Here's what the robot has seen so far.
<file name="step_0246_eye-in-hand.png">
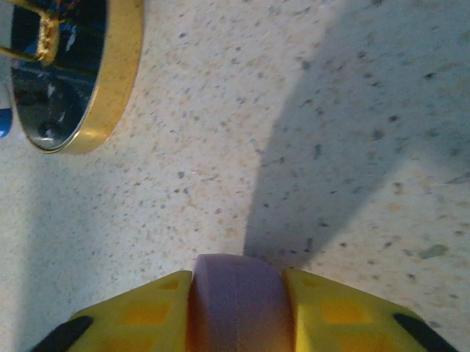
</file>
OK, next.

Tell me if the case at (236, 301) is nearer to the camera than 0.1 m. Yes.
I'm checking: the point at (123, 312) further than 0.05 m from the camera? Yes.
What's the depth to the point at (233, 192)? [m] About 0.127 m.
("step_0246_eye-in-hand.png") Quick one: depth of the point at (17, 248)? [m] About 0.305 m.
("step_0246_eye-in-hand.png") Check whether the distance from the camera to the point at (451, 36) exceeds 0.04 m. Yes.
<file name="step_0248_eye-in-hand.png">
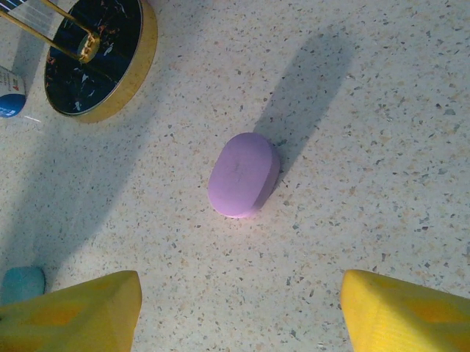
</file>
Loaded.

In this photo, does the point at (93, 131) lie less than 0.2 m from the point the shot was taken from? No.
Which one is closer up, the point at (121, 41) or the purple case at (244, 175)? The purple case at (244, 175).
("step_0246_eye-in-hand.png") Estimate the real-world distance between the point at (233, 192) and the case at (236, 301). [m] About 0.057 m.
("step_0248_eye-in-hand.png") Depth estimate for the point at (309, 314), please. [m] About 0.181 m.
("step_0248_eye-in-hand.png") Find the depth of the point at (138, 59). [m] About 0.274 m.
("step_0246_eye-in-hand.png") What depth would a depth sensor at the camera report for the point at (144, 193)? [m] About 0.166 m.
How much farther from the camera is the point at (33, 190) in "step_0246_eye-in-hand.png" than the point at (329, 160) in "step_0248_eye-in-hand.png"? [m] 0.080 m.
